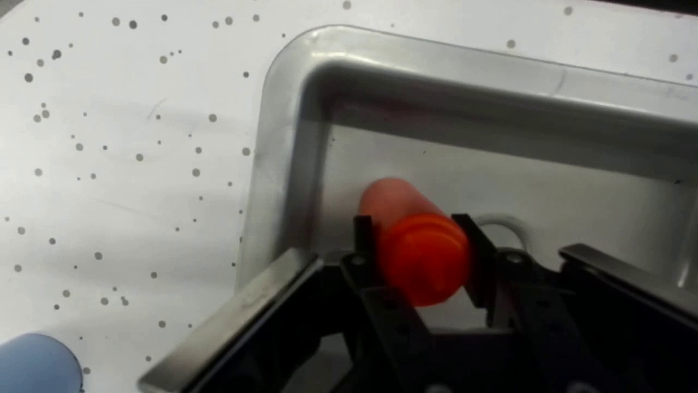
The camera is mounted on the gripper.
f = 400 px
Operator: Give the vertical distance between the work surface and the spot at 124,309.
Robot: 0.0 cm
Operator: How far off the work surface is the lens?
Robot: 15.2 cm
